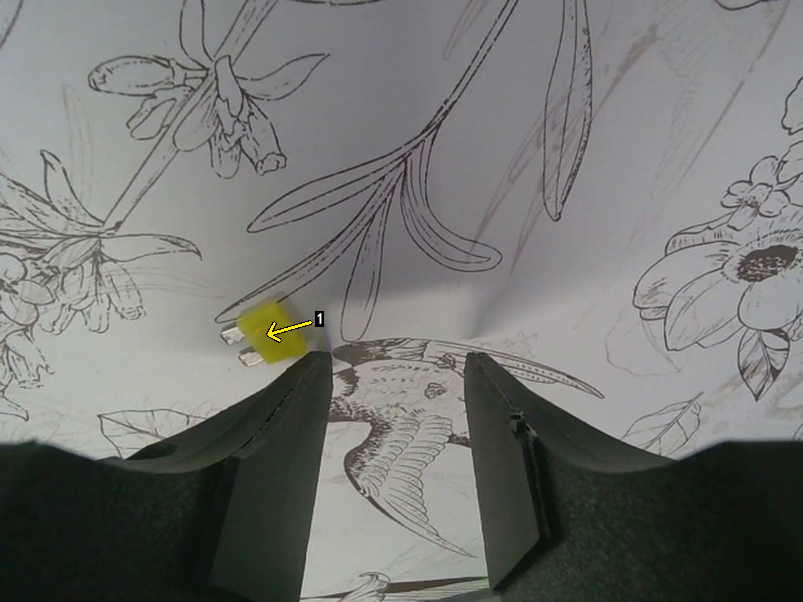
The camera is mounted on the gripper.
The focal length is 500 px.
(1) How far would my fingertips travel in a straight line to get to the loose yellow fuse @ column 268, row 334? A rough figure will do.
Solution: around 4 centimeters
